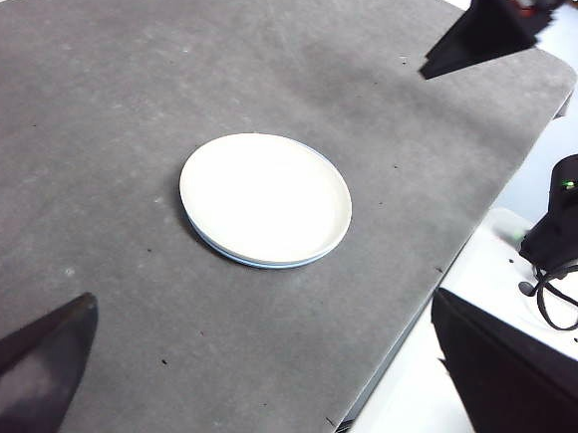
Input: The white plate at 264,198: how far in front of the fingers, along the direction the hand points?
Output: about 0.405 m
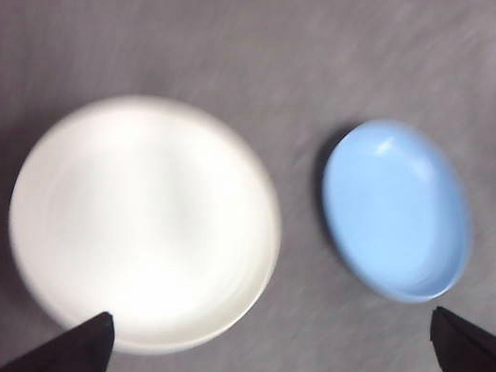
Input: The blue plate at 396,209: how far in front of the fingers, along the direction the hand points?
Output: about 0.358 m
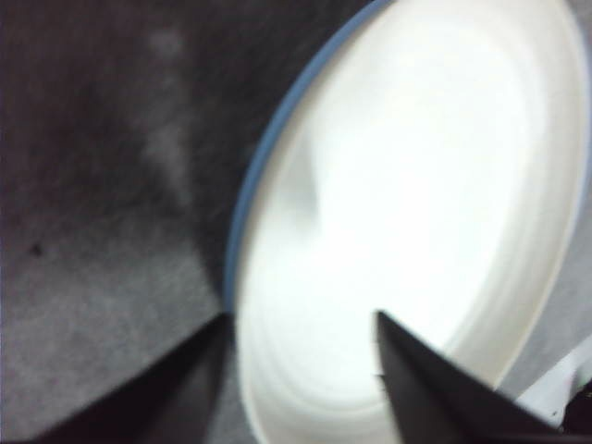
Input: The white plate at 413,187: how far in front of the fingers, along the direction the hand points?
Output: about 0.064 m
